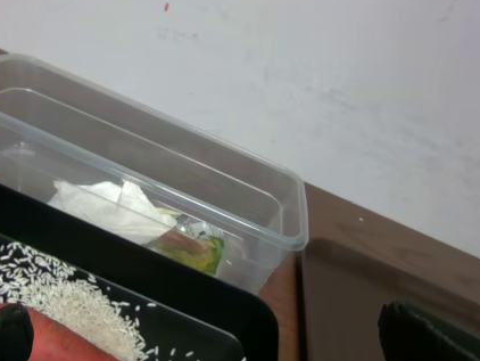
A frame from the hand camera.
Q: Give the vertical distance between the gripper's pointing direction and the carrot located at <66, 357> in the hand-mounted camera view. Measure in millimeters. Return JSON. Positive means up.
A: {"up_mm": -108}
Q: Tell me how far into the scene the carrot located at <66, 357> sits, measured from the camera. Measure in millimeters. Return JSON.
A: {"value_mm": 213}
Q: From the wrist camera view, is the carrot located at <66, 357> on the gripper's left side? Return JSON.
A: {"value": true}
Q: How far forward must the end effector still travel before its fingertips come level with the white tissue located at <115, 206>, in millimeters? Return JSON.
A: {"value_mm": 197}
